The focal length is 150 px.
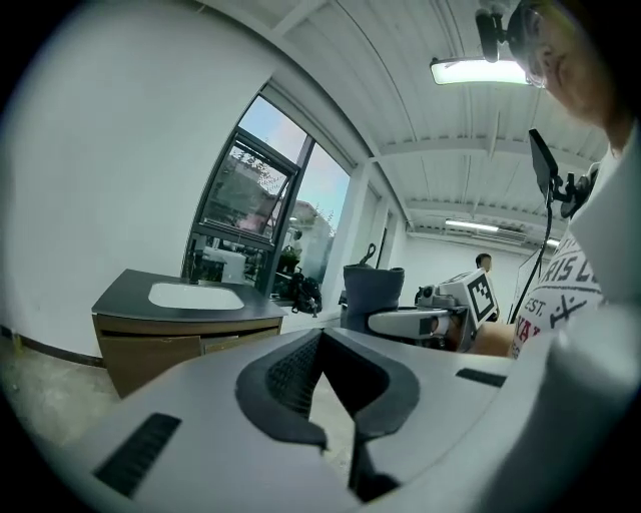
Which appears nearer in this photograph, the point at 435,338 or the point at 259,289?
the point at 435,338

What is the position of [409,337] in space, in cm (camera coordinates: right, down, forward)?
(10.6, 9.8, 15.5)

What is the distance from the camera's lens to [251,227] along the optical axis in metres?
1.353

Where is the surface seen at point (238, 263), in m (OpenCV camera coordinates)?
(-0.824, 0.077, 1.411)

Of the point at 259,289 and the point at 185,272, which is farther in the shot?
the point at 259,289

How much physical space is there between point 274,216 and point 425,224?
13.227 ft

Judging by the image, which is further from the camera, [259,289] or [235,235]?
[259,289]

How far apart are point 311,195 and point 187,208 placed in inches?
54.27

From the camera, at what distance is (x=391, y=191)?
2743mm

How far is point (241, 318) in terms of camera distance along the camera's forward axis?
617 millimetres

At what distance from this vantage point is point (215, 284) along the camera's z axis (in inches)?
34.33

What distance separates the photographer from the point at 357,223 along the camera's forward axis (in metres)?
2.090

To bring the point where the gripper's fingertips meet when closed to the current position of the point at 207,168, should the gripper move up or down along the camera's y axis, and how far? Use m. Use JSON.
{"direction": "up", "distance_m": 0.596}

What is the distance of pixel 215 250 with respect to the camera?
122.6cm

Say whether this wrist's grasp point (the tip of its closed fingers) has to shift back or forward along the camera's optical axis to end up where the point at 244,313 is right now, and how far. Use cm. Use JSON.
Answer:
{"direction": "forward", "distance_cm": 55.5}

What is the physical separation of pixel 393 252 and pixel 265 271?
114.60 inches

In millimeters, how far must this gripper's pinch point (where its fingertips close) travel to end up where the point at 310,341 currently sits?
24

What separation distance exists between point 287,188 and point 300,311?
141.0 centimetres

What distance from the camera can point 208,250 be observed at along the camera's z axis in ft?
3.880

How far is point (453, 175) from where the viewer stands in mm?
1856

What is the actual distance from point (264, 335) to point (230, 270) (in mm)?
947

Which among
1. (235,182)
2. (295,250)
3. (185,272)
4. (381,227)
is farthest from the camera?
(381,227)

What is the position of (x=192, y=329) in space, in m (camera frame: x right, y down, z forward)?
(-0.477, 0.275, 0.431)

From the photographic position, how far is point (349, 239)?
79.79 inches

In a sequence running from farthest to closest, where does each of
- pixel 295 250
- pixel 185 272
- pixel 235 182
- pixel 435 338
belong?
pixel 295 250 > pixel 235 182 > pixel 185 272 > pixel 435 338

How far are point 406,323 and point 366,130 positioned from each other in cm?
218.2

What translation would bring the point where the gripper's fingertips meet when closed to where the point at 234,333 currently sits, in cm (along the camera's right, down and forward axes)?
(-38.4, 28.6, 45.8)
